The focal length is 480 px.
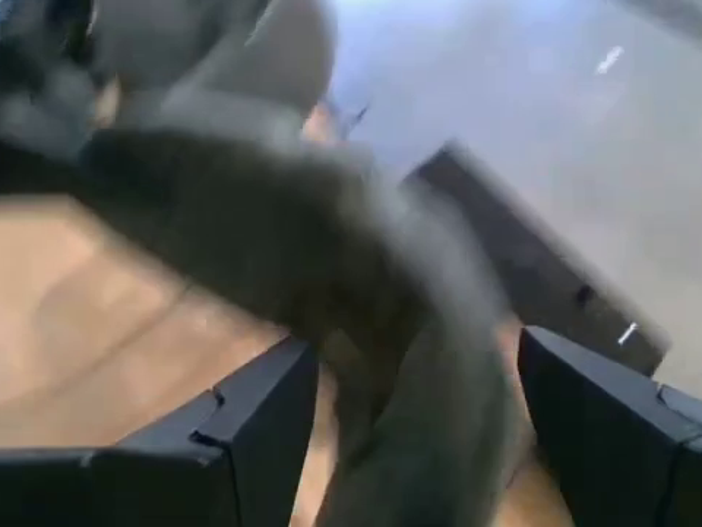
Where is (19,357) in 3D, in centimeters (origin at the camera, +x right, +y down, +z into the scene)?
(-25.6, 7.3, 38.1)

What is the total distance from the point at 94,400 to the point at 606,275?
1.15 meters

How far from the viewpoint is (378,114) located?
61.26 inches

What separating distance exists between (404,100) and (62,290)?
1353mm

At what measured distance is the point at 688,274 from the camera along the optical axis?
1097 millimetres

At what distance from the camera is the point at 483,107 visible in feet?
4.83

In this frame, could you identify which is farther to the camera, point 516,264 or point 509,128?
point 509,128

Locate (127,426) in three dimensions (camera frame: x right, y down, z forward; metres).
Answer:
(-0.152, 0.112, 0.333)

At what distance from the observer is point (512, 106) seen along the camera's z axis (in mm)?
1444

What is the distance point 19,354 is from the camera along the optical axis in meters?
0.38

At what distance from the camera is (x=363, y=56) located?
66.91 inches

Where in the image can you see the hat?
[417, 365]

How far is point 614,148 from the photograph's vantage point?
4.242 ft

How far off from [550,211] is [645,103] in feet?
1.54

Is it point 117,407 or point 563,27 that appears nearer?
point 117,407

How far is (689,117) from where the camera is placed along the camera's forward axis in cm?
127.6

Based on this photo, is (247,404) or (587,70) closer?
(247,404)

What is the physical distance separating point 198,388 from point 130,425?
5.2cm
